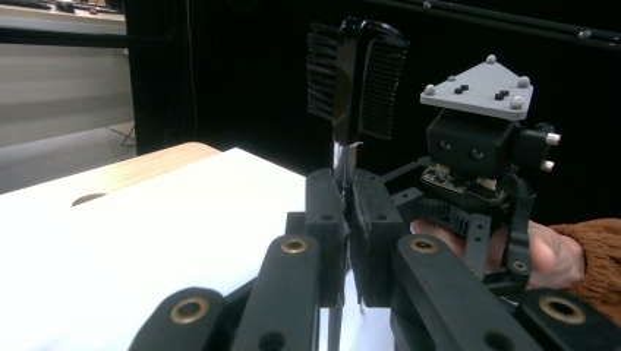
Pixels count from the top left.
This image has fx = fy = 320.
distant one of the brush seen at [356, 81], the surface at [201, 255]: The surface at [201, 255]
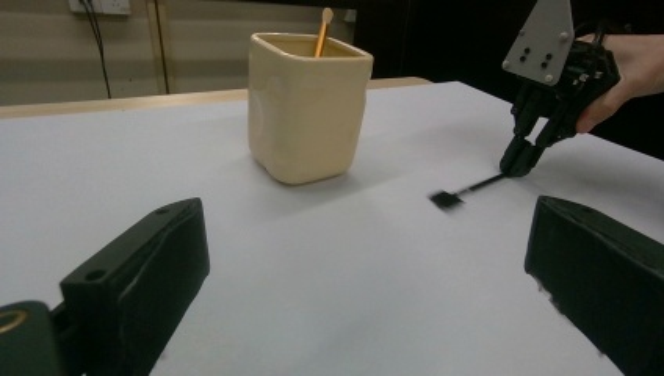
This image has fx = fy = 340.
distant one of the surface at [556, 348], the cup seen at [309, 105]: The cup seen at [309, 105]
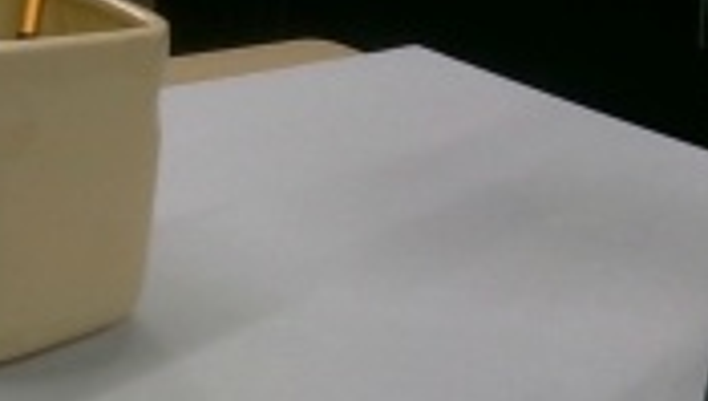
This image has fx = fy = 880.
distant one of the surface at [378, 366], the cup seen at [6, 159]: The surface at [378, 366]
